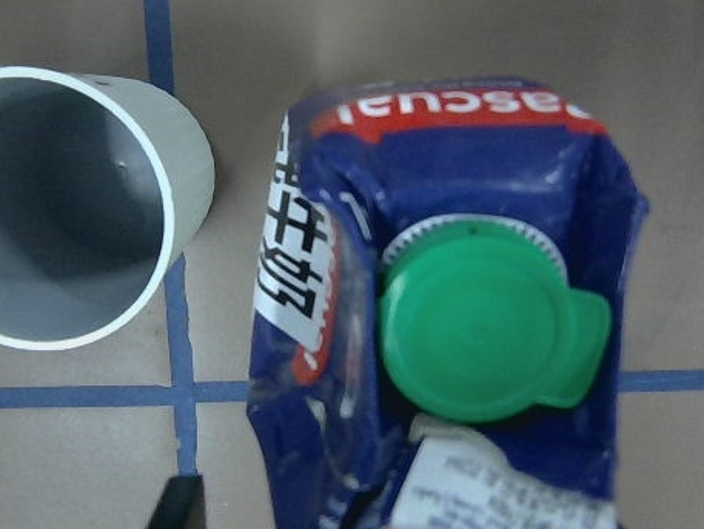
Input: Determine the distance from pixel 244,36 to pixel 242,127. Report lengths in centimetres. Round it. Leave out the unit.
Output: 4
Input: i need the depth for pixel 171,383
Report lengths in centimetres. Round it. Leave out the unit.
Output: 32
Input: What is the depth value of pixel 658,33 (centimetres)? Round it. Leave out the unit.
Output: 29
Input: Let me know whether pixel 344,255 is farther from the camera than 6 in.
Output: no
